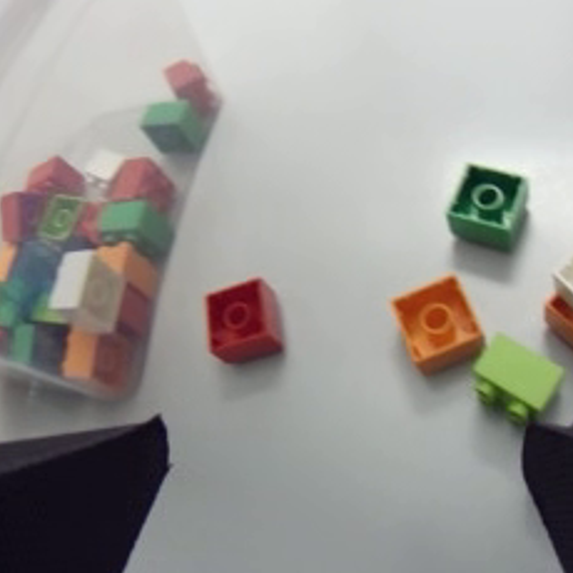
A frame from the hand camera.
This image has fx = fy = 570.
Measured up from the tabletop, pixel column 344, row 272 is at 0.0 centimetres.
